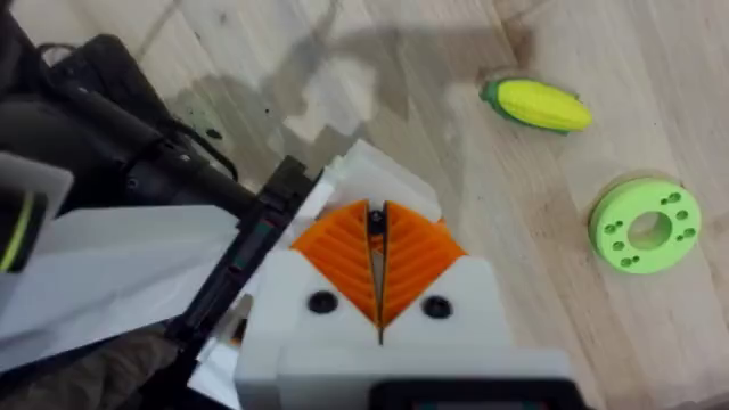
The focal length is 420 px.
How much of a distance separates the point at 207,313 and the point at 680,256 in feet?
1.306

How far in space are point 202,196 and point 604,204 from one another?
0.339m

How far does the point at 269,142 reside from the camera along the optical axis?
1.239ft

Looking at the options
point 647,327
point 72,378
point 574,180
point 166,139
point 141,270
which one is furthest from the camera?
point 72,378

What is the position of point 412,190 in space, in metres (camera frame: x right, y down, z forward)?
(0.022, -0.004, 0.210)

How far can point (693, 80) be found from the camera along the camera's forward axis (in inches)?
13.70

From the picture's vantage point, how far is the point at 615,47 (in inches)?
13.48

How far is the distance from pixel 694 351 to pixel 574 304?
13.9cm

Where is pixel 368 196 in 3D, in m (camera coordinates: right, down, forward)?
(0.000, -0.001, 0.196)

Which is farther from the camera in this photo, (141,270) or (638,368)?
(638,368)

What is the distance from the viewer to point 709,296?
1.343ft

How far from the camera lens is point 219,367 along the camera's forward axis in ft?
0.767

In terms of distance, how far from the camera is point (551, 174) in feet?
1.237

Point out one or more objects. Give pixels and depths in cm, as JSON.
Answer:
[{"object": "toy corn cob", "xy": [538, 103], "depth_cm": 33.0}]

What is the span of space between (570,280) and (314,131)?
0.938 feet

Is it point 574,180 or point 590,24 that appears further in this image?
point 574,180

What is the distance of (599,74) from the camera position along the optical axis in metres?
0.349

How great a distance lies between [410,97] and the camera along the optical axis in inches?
14.20
